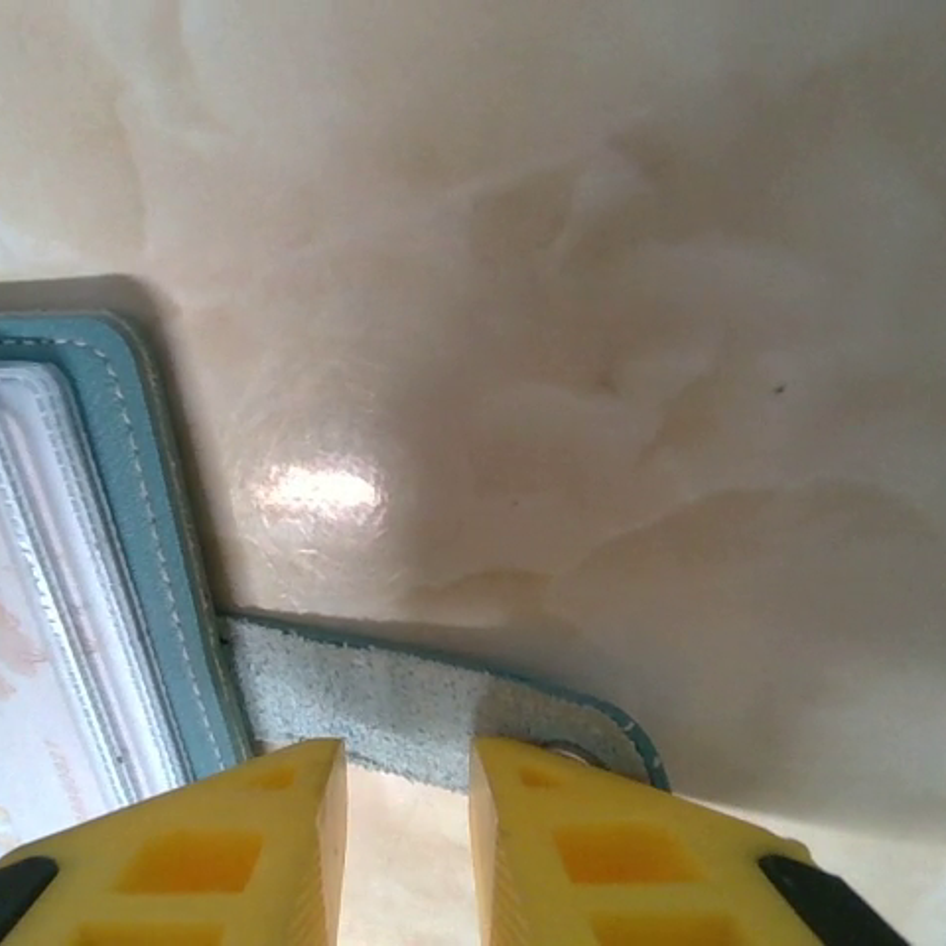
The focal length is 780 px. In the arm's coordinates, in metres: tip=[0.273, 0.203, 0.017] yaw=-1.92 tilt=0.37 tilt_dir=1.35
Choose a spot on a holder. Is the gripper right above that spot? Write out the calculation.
Holder: at (150, 495)
Going straight down, the gripper lands at: (426, 737)
Gap right in the picture ≈ -0.034 m
Gap up in the picture ≈ 0.031 m
Picture right, in the arm's axes = (cos(yaw), sin(yaw)) = (cos(-1.92), sin(-1.92)) = (-0.342, -0.940)
Picture up, in the arm's axes = (-sin(yaw), cos(yaw)) = (0.940, -0.342)
Move = gap right · picture right + gap up · picture up = -0.034 · (-0.342, -0.940) + 0.031 · (0.940, -0.342) = (0.041, 0.021) m
Target = tip + move = (0.273, 0.203) + (0.041, 0.021) = (0.314, 0.224) m
Distance to move = √(0.041² + 0.021²) = 0.046 m
Lined up (within 0.02 m)? 0.046 ≥ 0.02, so no
